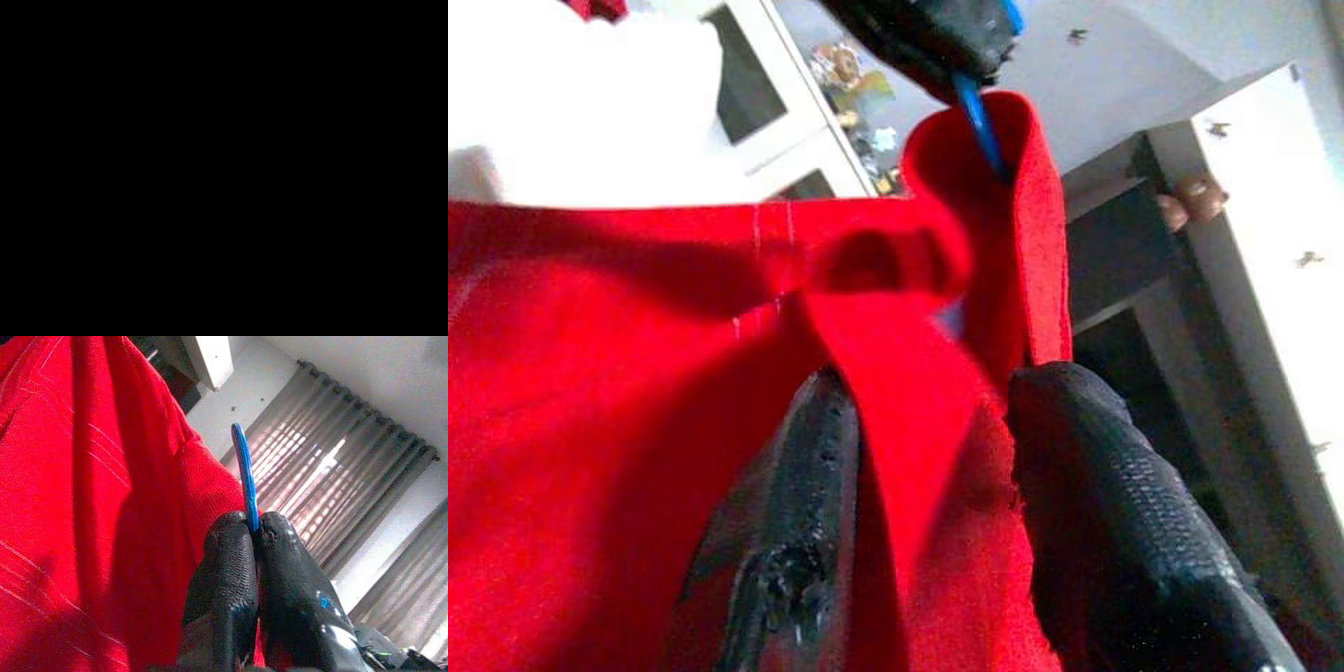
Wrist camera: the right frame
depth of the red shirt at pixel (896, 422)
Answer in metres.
0.090 metres
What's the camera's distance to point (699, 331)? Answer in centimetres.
12.1 centimetres
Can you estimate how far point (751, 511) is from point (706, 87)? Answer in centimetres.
44.4 centimetres
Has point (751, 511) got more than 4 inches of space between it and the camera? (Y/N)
N
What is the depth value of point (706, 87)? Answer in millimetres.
435 millimetres
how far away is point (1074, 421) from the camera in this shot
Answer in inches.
3.0 inches
